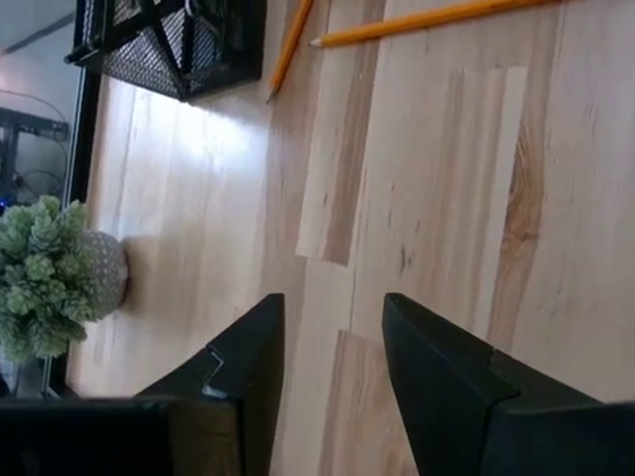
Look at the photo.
- pixel 541,29 distance from viewpoint: 8 inches
- viewer distance to pixel 76,314: 14 inches
- pixel 541,29 distance from pixel 255,221: 8 inches
